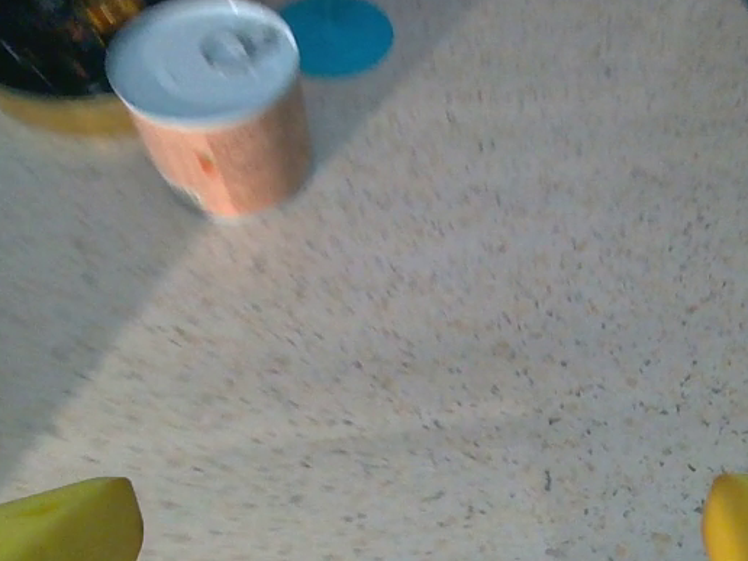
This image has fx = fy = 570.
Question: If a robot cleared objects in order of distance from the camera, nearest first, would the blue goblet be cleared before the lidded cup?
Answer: no

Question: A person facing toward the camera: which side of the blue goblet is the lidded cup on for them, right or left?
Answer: right

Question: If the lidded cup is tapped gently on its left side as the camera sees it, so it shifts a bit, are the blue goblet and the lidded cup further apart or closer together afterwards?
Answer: closer together

